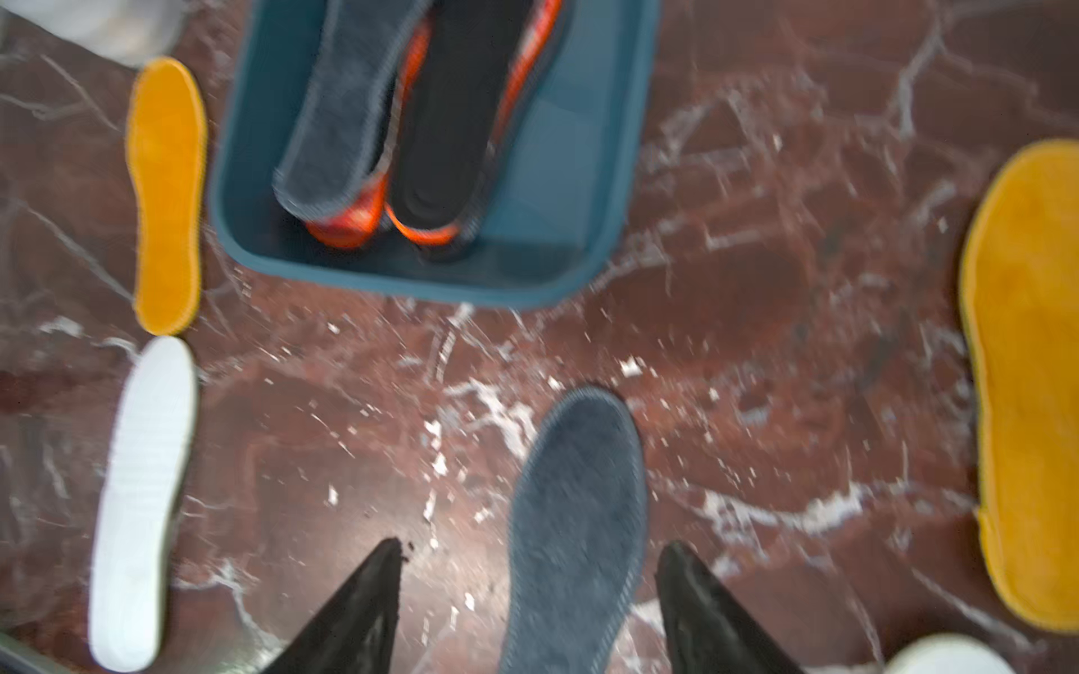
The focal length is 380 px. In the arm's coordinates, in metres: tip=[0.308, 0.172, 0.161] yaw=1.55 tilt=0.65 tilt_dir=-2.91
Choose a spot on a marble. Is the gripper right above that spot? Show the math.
Marble: at (766, 319)
Spot straight below the gripper: (572, 466)
Error right in the image ≈ 0.119 m
Error up in the image ≈ 0.085 m
Image right, in the arm's axes = (cos(yaw), sin(yaw)) = (cos(1.55), sin(1.55)) = (0.021, 1.000)
Image up, in the arm's axes = (-sin(yaw), cos(yaw)) = (-1.000, 0.021)
Move = error right * image right + error up * image up = 0.119 * (0.021, 1.000) + 0.085 * (-1.000, 0.021) = (-0.083, 0.121) m
Goal = tip + move = (0.308, 0.172) + (-0.083, 0.121) = (0.225, 0.293) m
Distance to move = sqrt((-0.083)^2 + 0.121^2) = 0.147 m
Lined up (within 0.02 m)? 0.147 >= 0.02, so no
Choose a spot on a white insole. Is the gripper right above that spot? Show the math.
White insole: at (155, 415)
Spot straight below the gripper: (572, 466)
Error right in the image ≈ -0.330 m
Error up in the image ≈ 0.025 m
Image right, in the arm's axes = (cos(yaw), sin(yaw)) = (cos(1.55), sin(1.55)) = (0.021, 1.000)
Image up, in the arm's axes = (-sin(yaw), cos(yaw)) = (-1.000, 0.021)
Move = error right * image right + error up * image up = -0.330 * (0.021, 1.000) + 0.025 * (-1.000, 0.021) = (-0.032, -0.329) m
Goal = tip + move = (0.308, 0.172) + (-0.032, -0.329) = (0.276, -0.157) m
Distance to move = sqrt((-0.032)^2 + (-0.329)^2) = 0.331 m
Lined up (within 0.02 m)? 0.331 >= 0.02, so no
